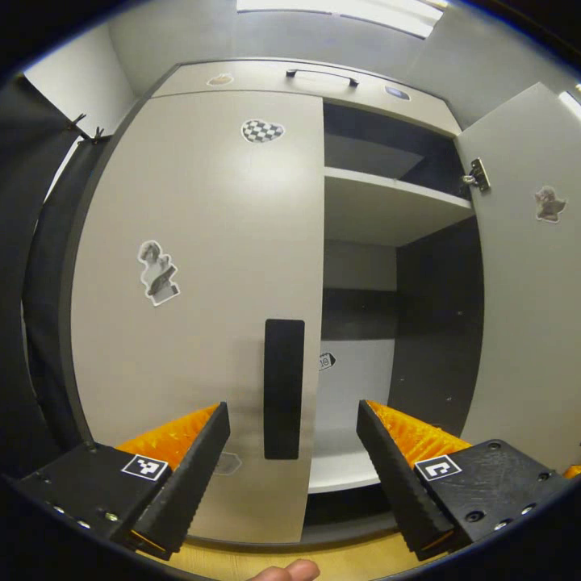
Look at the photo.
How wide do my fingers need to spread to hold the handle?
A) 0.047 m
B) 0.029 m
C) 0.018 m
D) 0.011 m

B

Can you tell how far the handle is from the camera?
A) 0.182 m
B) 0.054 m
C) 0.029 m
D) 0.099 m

A

